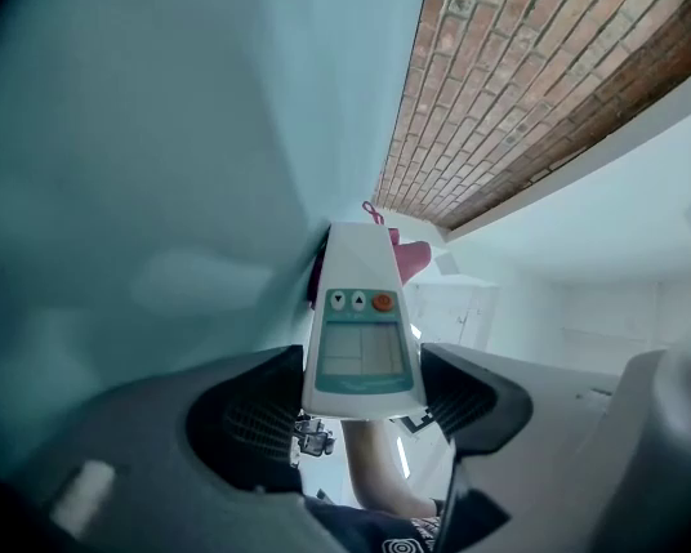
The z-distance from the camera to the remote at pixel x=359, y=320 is 4.1 in.
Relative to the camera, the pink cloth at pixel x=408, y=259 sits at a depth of 7.7 in.
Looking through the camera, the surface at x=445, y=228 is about 58.5 in away.
